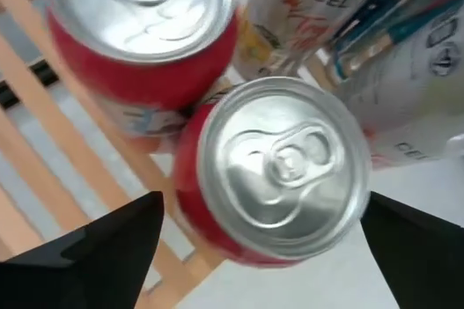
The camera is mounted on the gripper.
Side to side, the width of the silver lid @ (283, 166) is about 50mm.
The range from the camera to the silver lid @ (283, 166) is 77mm.
